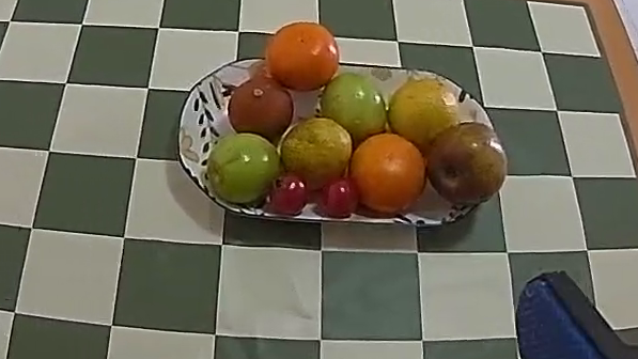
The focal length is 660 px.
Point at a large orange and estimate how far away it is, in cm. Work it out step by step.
Location: (300, 51)
Edges: (265, 56), (338, 56)
Size in pixels = 338 - 265 = 73 px
True size: about 6.2 cm
Distance from the camera = focal length * true size / size in pixels = 660 * 6.2 / 73 = 56.1 cm
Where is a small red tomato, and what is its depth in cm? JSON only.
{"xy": [289, 197], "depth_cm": 50.5}
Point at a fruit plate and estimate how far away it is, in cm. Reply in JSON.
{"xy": [205, 124], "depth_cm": 57.6}
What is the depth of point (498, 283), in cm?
50.3
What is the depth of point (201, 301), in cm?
49.4
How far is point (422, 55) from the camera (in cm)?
64.8
